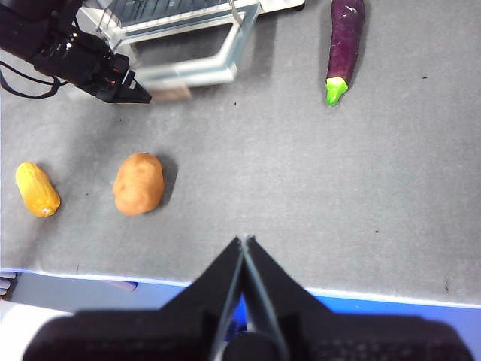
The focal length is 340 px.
1. If air were blown at the potato near <139, 186> from the outside inward toward the photo's middle, which way would the potato near <139, 186> be pushed, left or right?
right
2. With the origin at the potato near <139, 186> and x increasing to the right in the image, is the eggplant near <346, 11>'s x coordinate positive or negative?
positive
3. A crop window starts centred on the image; to bring it closer to the eggplant near <346, 11>, should it slide right or left?
right
